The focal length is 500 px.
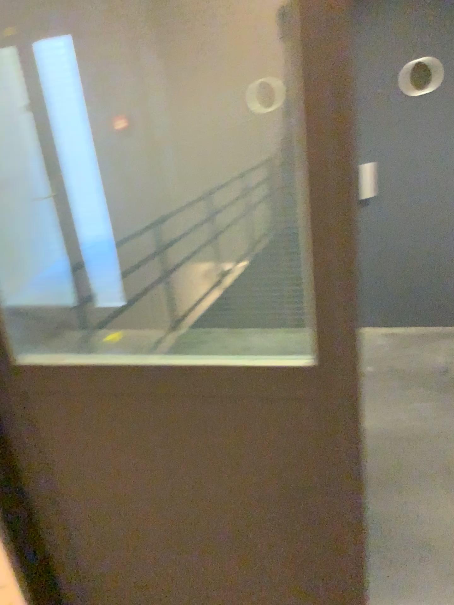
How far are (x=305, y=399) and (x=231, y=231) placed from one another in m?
0.39

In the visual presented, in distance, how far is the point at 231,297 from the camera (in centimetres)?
103

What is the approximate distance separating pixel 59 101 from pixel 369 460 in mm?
2033

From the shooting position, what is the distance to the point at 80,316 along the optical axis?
1114 mm

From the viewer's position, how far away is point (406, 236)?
3197 millimetres

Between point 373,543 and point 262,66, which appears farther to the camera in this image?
point 373,543

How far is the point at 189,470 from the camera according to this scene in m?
1.22

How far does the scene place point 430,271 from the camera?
128 inches

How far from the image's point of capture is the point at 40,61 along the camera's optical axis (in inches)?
35.9

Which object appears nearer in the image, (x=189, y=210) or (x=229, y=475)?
(x=189, y=210)

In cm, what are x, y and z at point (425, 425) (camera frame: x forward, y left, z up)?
(240, -95, -62)

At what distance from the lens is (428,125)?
2.96 metres

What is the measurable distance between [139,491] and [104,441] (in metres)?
0.16

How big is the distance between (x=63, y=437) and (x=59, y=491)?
168mm

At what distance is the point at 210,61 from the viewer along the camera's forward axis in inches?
34.2

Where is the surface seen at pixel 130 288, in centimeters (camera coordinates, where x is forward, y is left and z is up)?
(107, 20, 2)

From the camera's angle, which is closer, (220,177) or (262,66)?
(262,66)

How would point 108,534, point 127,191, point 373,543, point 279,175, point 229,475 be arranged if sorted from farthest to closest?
point 373,543 → point 108,534 → point 229,475 → point 127,191 → point 279,175

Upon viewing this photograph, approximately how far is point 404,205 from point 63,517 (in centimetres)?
261

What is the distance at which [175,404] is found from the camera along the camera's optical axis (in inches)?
45.3

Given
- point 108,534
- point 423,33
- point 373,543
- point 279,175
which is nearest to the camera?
point 279,175

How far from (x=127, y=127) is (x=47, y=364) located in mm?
582

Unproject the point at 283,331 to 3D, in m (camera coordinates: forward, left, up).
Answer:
(1.04, -0.12, -0.07)
